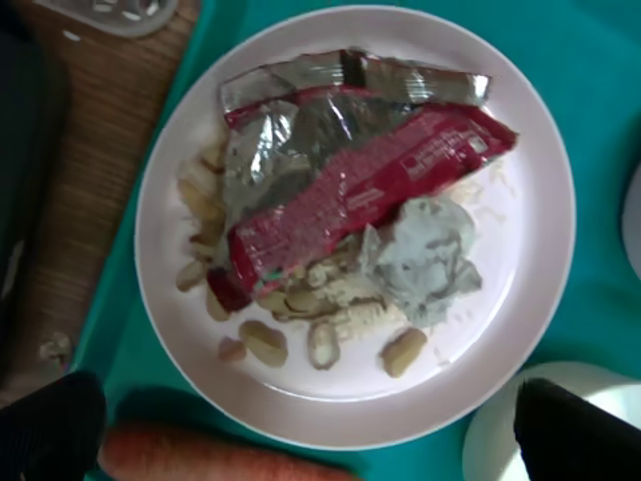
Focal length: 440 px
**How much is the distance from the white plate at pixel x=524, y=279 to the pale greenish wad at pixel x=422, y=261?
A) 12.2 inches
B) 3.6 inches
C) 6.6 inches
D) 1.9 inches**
B

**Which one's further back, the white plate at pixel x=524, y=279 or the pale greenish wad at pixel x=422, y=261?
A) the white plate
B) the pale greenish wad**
A

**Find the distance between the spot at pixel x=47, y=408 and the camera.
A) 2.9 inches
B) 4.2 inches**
A

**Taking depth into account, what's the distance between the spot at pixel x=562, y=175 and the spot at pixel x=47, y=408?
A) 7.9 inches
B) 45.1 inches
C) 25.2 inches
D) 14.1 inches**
A

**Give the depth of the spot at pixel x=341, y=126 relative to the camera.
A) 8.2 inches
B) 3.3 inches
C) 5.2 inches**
C

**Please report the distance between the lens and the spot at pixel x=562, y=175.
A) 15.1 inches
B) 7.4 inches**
B

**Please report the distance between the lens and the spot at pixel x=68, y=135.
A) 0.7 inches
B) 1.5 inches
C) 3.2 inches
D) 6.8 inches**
D

